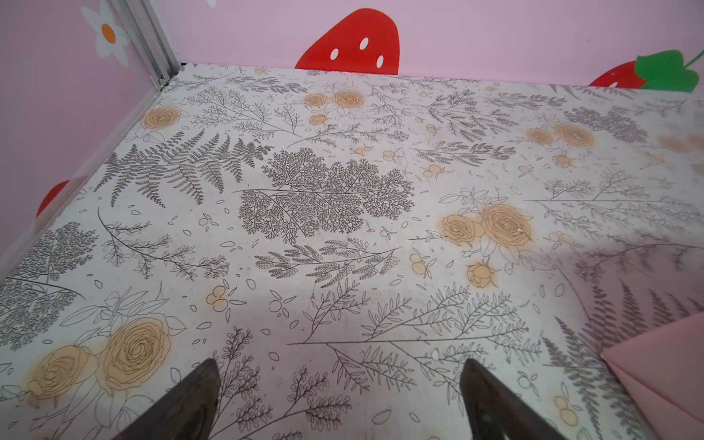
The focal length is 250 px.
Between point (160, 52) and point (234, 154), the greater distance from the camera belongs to point (160, 52).
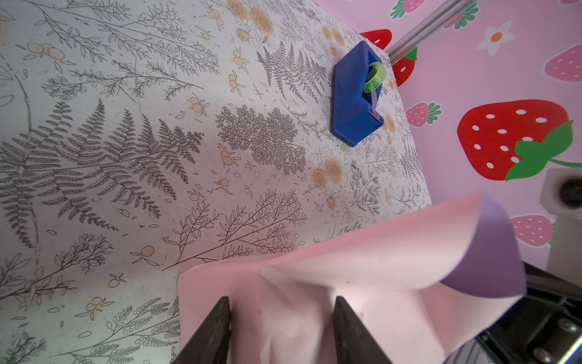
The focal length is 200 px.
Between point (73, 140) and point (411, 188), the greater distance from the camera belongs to point (411, 188).
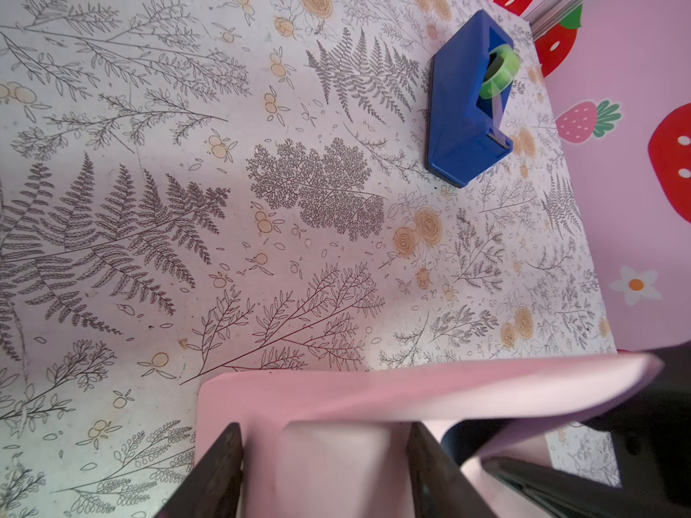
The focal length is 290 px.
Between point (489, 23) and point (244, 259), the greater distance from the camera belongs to point (489, 23).
